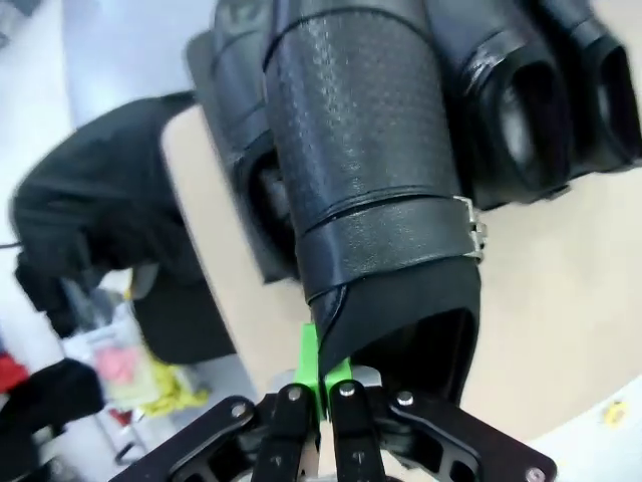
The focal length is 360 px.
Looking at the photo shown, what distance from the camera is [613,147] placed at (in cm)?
23.8

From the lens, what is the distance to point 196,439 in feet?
0.30

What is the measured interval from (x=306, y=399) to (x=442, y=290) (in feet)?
0.18

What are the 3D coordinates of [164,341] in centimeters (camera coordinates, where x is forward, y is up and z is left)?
(95.9, -27.3, 45.2)

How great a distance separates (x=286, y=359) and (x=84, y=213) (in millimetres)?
561

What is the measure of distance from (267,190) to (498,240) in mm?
291

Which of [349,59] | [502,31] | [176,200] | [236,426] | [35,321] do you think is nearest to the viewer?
[236,426]

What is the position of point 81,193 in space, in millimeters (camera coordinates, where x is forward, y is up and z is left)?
(622, 108, 484)

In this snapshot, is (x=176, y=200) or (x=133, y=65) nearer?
(x=176, y=200)

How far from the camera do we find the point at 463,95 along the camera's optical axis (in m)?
0.26

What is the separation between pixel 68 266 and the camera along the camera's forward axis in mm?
711

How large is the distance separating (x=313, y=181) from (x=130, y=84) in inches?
62.09

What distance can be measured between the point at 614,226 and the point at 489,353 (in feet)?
0.82

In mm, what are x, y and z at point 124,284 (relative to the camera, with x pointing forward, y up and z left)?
(885, -102, 531)

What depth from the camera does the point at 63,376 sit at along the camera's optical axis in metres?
1.02

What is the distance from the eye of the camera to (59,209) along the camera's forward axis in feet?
2.08

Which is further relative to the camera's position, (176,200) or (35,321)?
(35,321)

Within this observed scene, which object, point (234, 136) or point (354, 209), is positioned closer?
point (354, 209)

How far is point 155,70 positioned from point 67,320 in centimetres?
110.6

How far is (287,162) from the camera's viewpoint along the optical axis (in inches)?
5.23

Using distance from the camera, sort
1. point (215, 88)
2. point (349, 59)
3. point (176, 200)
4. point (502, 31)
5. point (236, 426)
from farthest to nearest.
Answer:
point (176, 200), point (215, 88), point (502, 31), point (349, 59), point (236, 426)

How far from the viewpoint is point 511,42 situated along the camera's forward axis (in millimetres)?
212

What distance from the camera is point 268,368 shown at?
0.44 metres
